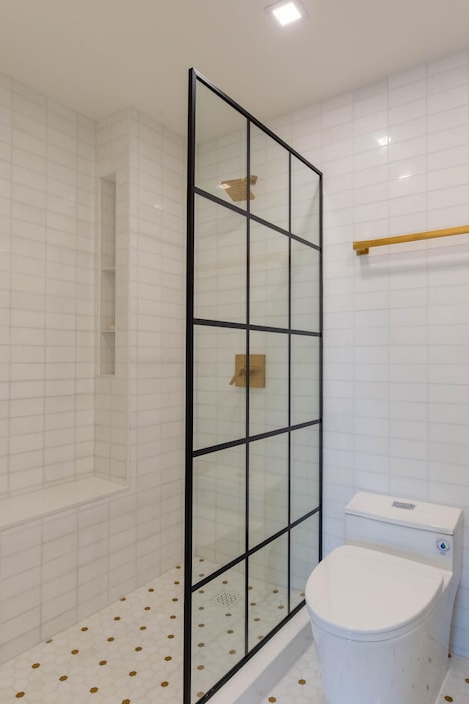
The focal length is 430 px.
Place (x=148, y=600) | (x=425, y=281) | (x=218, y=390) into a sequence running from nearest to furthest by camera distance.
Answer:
(x=218, y=390), (x=425, y=281), (x=148, y=600)

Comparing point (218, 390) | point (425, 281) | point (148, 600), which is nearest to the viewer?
point (218, 390)

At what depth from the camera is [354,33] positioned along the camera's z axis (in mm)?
1752

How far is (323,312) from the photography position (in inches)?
87.6

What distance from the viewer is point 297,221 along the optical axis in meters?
2.06

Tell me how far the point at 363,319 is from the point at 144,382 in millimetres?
1255

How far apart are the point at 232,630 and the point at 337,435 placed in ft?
3.19

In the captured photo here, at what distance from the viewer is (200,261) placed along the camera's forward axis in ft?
4.84

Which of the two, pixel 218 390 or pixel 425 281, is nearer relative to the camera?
pixel 218 390

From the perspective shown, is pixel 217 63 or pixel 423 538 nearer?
pixel 423 538

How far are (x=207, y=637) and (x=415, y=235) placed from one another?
175 cm

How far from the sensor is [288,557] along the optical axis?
1.97 metres

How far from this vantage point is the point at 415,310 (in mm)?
1921

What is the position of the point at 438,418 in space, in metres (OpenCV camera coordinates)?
(0.90, 0.29, 1.85)

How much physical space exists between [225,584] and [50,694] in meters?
0.78

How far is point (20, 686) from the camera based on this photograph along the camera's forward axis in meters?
1.72

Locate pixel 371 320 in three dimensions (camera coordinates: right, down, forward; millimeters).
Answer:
(666, -152, 2055)

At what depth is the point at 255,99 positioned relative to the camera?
7.44 ft

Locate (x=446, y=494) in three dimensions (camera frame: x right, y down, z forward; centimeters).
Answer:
(92, 62, 182)

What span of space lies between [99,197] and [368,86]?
158 centimetres

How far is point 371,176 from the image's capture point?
2.07m

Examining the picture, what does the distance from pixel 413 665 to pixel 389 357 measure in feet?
3.87

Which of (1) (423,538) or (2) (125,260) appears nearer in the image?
(1) (423,538)
